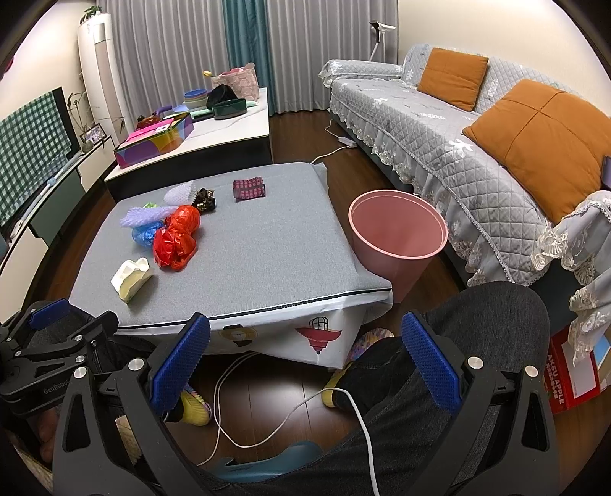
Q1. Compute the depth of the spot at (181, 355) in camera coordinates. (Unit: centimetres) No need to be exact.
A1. approx. 8 cm

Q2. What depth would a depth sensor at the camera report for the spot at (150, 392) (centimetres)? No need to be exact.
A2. approx. 6 cm

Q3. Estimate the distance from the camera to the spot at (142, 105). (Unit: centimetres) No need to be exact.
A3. approx. 164 cm

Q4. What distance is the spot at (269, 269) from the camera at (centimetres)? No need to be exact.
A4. approx. 40 cm

